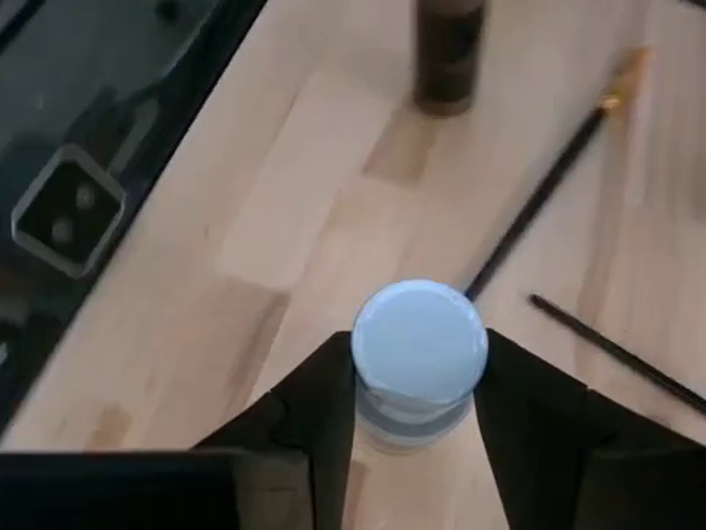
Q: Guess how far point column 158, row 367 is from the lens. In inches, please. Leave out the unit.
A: 8.3
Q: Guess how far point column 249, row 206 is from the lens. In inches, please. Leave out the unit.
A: 9.5
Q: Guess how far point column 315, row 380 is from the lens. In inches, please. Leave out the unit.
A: 3.1
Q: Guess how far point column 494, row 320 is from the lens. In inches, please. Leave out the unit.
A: 7.9
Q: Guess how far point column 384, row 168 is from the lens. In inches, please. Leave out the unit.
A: 9.5
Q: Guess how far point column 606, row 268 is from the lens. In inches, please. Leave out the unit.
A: 8.1
